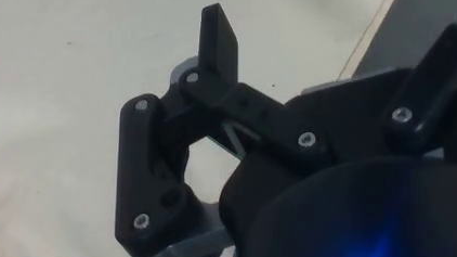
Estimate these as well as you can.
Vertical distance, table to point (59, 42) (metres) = 0.00
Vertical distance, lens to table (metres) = 0.47
